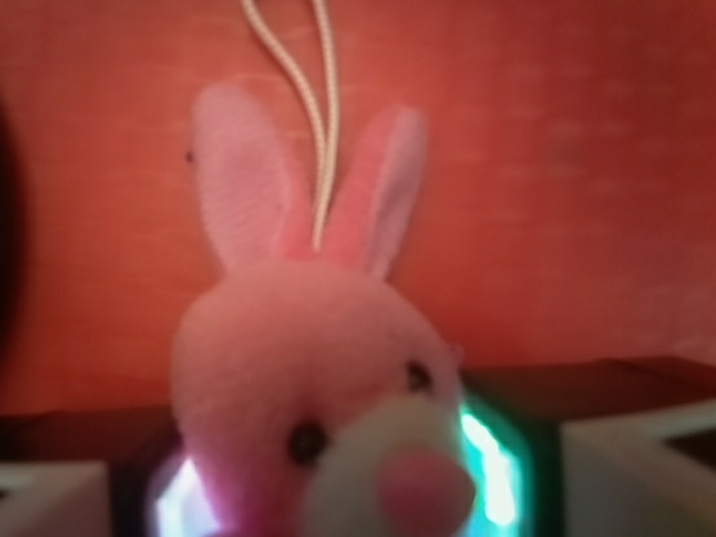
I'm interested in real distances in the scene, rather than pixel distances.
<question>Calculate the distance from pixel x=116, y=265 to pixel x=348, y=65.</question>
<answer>About 0.060 m apart.</answer>
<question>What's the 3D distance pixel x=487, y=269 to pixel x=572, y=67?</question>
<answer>Just about 0.044 m.</answer>
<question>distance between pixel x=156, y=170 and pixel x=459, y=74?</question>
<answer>Close to 0.062 m.</answer>
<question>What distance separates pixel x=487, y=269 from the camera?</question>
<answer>I'd estimate 0.082 m.</answer>
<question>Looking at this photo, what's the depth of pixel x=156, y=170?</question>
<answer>The depth is 0.081 m.</answer>
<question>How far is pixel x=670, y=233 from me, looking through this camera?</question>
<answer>Looks like 0.085 m.</answer>
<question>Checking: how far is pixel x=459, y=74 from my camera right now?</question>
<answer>Roughly 0.083 m from the viewpoint.</answer>
